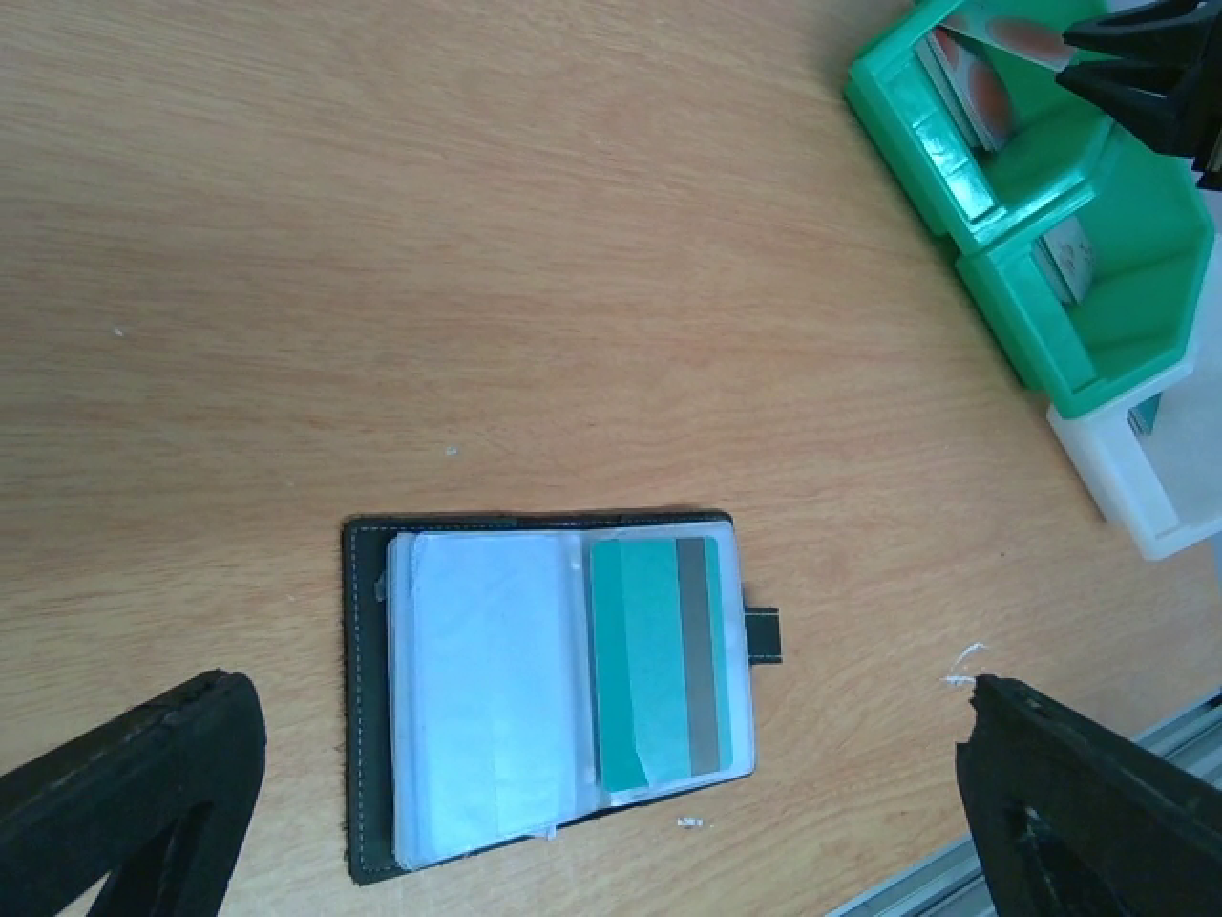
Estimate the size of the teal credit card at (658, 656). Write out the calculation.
Actual span: about 8.5 cm
Endpoints: (652, 540), (666, 782)
Span in the image = sqrt((666 - 652)^2 + (782 - 540)^2) = 242 px
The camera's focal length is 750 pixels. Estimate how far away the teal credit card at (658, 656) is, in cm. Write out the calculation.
Distance from the camera = focal length * actual span / span in the image = 750 * 8.5 / 242 = 26.3 cm
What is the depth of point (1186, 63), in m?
0.364
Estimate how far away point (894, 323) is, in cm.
40.2
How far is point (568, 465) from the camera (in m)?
0.274
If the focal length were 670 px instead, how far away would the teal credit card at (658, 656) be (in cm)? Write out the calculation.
Distance from the camera = focal length * actual span / span in the image = 670 * 8.5 / 242 = 23.5 cm
